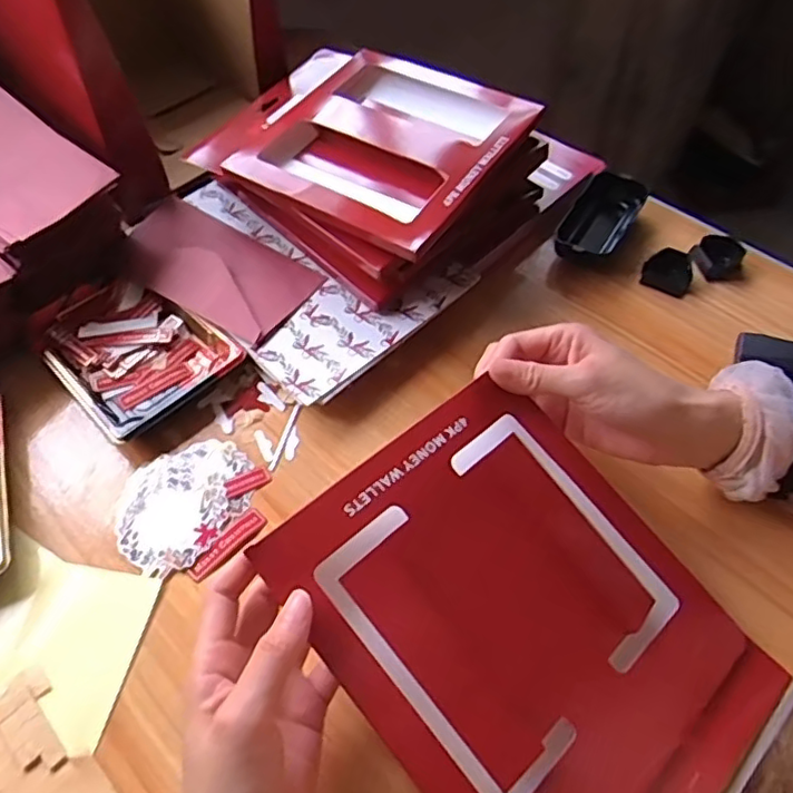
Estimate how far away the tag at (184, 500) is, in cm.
44.9
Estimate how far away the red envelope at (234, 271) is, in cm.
54.7
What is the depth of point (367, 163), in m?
0.530
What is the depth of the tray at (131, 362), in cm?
51.7
